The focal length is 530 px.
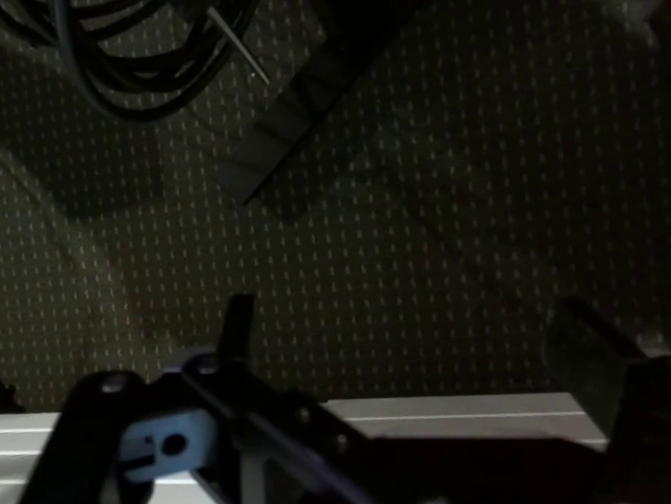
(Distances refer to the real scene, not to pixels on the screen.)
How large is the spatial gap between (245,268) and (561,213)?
50.1 cm

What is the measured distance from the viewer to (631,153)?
30.73 inches

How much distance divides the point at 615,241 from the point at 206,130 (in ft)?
2.154

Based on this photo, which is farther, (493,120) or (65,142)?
(65,142)

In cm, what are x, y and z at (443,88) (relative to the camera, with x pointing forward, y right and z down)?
(82.4, 16.3, -24.8)

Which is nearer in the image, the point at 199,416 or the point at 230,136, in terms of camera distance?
the point at 199,416

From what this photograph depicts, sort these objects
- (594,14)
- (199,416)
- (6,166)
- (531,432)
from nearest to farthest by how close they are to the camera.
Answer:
(199,416), (531,432), (594,14), (6,166)

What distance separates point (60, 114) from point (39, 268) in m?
0.288

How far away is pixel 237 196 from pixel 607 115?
22.19 inches

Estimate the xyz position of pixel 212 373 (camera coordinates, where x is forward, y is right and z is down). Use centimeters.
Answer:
(11.3, -2.6, 2.6)

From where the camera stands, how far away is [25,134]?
961mm

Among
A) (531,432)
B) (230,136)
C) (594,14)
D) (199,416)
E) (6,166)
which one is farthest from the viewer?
(6,166)

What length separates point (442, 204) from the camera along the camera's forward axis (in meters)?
0.837

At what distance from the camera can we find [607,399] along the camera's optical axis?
0.444 ft

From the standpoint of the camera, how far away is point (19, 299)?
38.86 inches

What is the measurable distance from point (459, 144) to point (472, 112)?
0.050 meters

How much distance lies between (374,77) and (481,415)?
0.521m

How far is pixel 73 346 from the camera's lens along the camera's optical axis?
0.973 metres

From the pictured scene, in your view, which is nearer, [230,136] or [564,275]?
[564,275]

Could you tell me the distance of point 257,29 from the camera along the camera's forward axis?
0.864 metres

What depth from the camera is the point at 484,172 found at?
0.822m

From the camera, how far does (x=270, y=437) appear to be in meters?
0.089

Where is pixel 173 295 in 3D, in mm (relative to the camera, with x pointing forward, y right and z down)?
(929, -286, 77)
